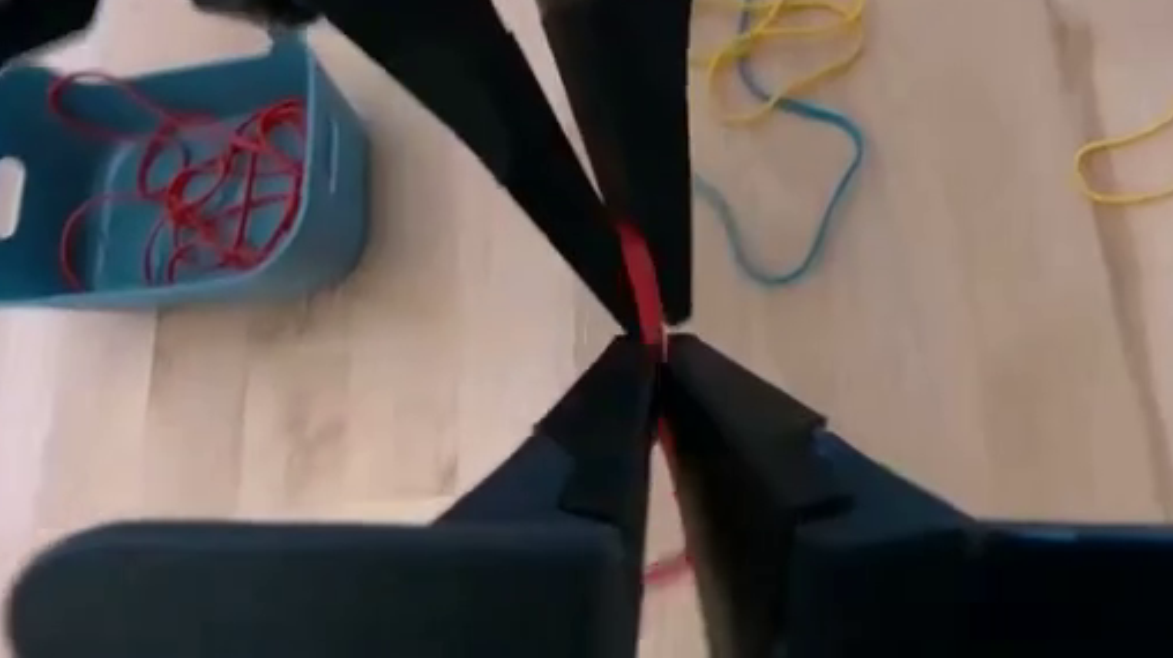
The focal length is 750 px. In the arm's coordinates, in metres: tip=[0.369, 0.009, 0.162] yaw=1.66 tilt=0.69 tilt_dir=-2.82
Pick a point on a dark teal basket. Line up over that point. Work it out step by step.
Dark teal basket: pixel (158, 174)
Going straight down, the gripper lands at: (712, 450)
Gap right in the picture ~ -0.243 m
Gap up in the picture ~ 0.124 m
Picture right, in the arm's axes = (cos(yaw), sin(yaw)) = (cos(1.66), sin(1.66)) = (-0.089, 0.996)
Picture up, in the arm's axes = (-sin(yaw), cos(yaw)) = (-0.996, -0.089)
Move = gap right * picture right + gap up * picture up = -0.243 * (-0.089, 0.996) + 0.124 * (-0.996, -0.089) = (-0.102, -0.253) m
Goal = tip + move = (0.369, 0.009) + (-0.102, -0.253) = (0.267, -0.244) m
Distance to move = sqrt((-0.102)**2 + (-0.253)**2) = 0.273 m
Lined up before the move (within 0.02 m)? 0.273 >= 0.02, so no
